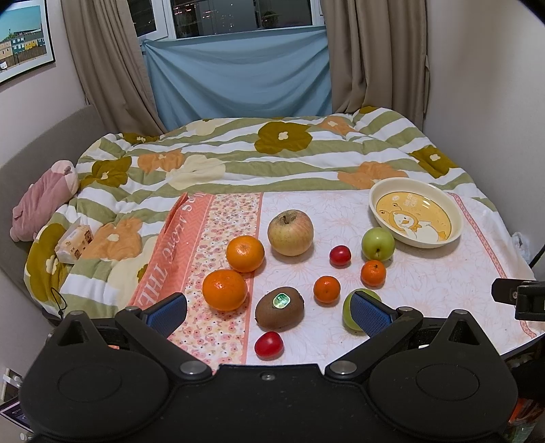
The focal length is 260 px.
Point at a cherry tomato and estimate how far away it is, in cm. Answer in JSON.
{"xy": [269, 345], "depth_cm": 28.5}
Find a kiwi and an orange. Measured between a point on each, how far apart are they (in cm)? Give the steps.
Kiwi: pixel (281, 308), depth ≈ 30.5 cm
Orange: pixel (224, 286), depth ≈ 32.6 cm
Offset across the image ≈ 7.7 cm
Depth offset = 32.6 - 30.5 = 2.1 cm
Total distance = √(offset across the image² + depth offset²) = √(7.7² + 2.1²) = 8.0 cm
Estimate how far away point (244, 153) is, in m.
1.05
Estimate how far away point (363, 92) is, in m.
1.16
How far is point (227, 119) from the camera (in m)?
1.25
